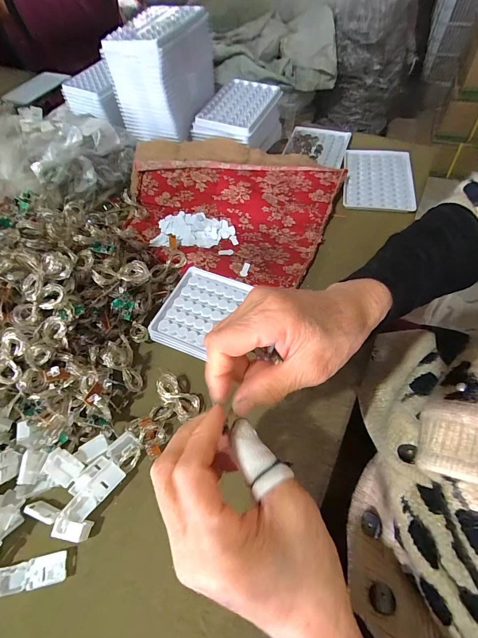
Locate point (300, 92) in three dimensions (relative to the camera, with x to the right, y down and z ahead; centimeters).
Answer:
(26.9, -99.2, 135.5)

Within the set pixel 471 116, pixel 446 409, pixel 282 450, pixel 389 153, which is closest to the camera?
pixel 446 409

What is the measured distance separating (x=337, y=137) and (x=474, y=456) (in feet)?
1.657

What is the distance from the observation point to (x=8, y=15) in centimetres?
72.3

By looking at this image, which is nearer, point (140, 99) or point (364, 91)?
point (140, 99)

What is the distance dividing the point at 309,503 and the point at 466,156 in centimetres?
181.9

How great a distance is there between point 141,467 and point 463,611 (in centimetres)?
27.2

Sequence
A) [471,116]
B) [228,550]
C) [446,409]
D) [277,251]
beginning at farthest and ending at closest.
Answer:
[471,116]
[277,251]
[446,409]
[228,550]

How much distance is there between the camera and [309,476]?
10.34 inches

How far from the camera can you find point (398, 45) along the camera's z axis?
131.0cm

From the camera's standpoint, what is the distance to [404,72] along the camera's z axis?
1.447 m

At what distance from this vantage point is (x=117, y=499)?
26.5 cm

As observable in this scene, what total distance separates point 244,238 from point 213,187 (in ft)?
0.299

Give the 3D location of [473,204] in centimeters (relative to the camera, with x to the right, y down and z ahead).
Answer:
(21.3, -10.4, 28.2)

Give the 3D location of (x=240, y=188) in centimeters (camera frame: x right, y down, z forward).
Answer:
(0.2, -17.7, 41.8)

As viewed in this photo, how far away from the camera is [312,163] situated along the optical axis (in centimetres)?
43.4

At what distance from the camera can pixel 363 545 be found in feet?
0.972

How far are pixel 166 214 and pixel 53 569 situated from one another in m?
0.397

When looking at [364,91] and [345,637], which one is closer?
[345,637]

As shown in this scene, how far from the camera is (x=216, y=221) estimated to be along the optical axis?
1.362 ft

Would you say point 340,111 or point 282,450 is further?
point 340,111

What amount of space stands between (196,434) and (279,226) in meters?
0.313

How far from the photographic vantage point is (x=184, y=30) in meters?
0.398
